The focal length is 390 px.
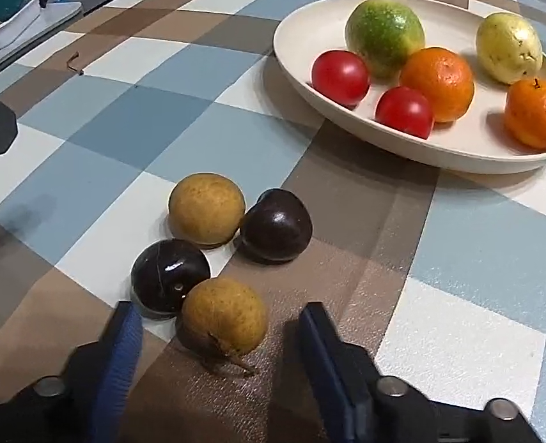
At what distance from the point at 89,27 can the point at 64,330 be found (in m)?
0.33

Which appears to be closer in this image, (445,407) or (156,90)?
(445,407)

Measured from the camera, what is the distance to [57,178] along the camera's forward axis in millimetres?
185

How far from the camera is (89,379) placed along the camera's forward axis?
0.08m

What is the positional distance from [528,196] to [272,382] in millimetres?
152

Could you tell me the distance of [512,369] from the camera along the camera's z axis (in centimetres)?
11.7

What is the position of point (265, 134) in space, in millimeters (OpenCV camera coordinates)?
(-3, -45, 199)

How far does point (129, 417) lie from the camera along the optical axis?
11.2 cm

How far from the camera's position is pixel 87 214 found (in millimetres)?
168

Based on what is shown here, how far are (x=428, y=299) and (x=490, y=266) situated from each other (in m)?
0.03

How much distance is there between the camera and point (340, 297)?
14.0 cm

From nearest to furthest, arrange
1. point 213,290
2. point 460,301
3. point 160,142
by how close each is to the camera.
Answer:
1. point 213,290
2. point 460,301
3. point 160,142

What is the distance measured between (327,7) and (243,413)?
10.45 inches

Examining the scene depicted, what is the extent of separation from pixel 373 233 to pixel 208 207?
0.223ft

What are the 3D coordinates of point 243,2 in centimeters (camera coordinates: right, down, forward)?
(-2.3, -20.9, 33.2)

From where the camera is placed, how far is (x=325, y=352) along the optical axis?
0.308ft

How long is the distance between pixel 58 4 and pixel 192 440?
94.5 centimetres

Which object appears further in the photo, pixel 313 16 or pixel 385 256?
pixel 313 16

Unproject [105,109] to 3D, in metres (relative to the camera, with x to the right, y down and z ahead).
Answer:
(-0.104, -0.071, 0.224)

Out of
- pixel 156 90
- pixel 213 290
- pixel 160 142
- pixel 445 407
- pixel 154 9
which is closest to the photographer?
pixel 445 407

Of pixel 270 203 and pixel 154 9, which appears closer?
pixel 270 203

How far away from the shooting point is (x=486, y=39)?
206 millimetres

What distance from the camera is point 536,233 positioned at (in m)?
0.15
